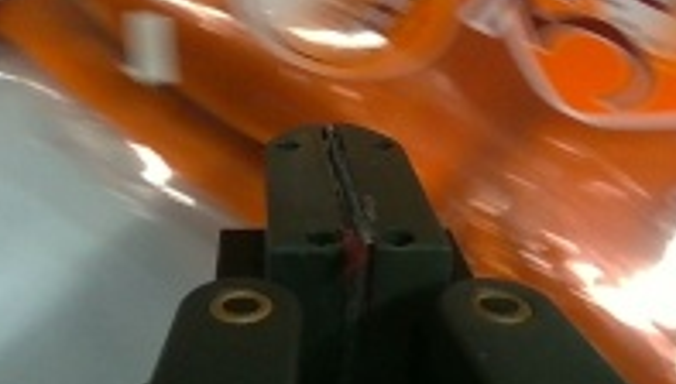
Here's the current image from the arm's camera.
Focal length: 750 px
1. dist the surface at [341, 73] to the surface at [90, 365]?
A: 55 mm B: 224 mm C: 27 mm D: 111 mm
A
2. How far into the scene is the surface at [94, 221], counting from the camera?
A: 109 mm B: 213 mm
A
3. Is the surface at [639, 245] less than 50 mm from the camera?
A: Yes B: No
B
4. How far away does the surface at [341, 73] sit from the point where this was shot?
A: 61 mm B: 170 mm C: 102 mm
C
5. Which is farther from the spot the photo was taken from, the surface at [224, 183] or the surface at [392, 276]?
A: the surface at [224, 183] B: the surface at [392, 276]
A
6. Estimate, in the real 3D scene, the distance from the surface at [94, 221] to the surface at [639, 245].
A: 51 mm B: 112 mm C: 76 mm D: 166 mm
C
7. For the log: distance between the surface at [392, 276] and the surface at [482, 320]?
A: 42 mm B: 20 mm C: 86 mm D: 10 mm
D
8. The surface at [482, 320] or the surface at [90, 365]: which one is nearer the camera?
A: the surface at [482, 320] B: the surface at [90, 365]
A
